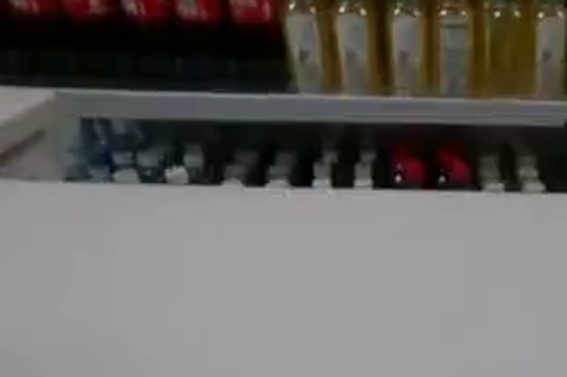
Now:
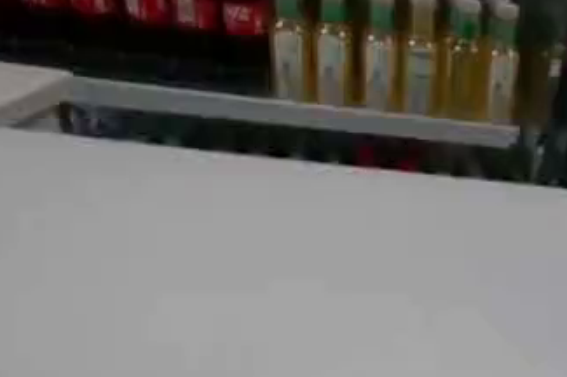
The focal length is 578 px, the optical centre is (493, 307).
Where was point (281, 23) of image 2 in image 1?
[293, 5]
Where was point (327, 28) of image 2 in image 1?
[345, 6]
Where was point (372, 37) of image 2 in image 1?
[398, 11]
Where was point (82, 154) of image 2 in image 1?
[26, 205]
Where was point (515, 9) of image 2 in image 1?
out of view
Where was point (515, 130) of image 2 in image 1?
out of view
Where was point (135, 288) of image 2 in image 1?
out of view
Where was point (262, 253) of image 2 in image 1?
[224, 349]
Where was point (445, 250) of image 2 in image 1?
[482, 315]
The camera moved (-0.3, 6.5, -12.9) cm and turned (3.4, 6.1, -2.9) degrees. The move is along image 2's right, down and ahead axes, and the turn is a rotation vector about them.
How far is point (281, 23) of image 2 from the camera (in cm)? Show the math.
In image 1: (293, 5)
Lens distortion: small
With the camera's turn undone = (293, 5) rotated by (-3.4, -6.1, 2.9) degrees = (244, 25)
Disparity in x = 244 − 281 = -37 px
Pixels from centre = 244 − 493 = -249 px
Depth = (focal length × move right − pixels from centre × move ahead) ÷ disparity = (578 × (-0.3) − (-249) × (-12.9)) ÷ (-37) = (-173.4 − 3212.1) ÷ (-37) = -3385.5 ÷ (-37) = 91.5 cm
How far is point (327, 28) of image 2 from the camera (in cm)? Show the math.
In image 1: (345, 6)
Lens distortion: small
With the camera's turn undone = (345, 6) rotated by (-3.4, -6.1, 2.9) degrees = (298, 31)
Disparity in x = 298 − 327 = -29 px
Pixels from centre = 298 − 493 = -195 px
Depth = (focal length × move right − pixels from centre × move ahead) ÷ disparity = (578 × (-0.3) − (-195) × (-12.9)) ÷ (-29) = (-173.4 − 2515.5) ÷ (-29) = -2688.9 ÷ (-29) = 92.7 cm
